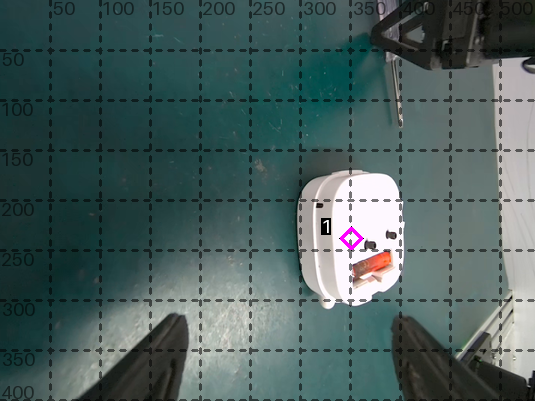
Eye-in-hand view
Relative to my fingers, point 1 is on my right.
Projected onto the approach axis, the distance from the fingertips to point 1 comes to 80 mm.
